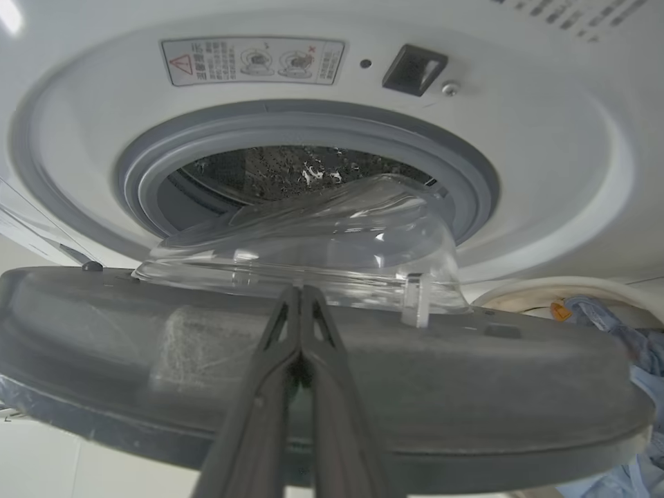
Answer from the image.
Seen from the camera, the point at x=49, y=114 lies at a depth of 165mm.
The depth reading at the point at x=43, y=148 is 197mm.
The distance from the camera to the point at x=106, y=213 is 288mm.
